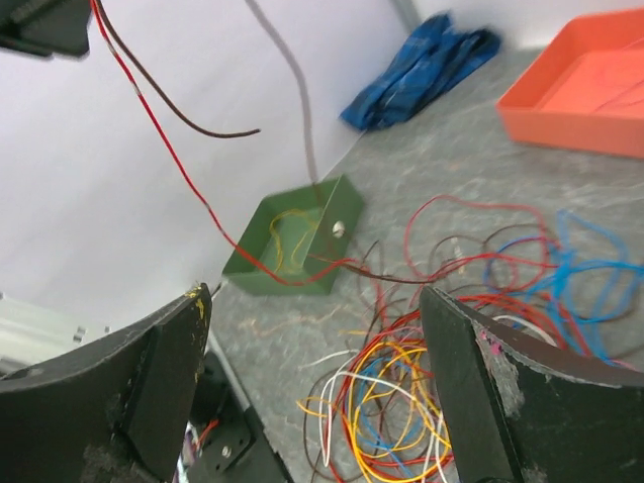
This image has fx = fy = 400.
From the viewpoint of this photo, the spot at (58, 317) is 42.7cm away.
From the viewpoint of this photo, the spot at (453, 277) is 46.0cm away.
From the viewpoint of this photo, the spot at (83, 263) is 69.8cm away.
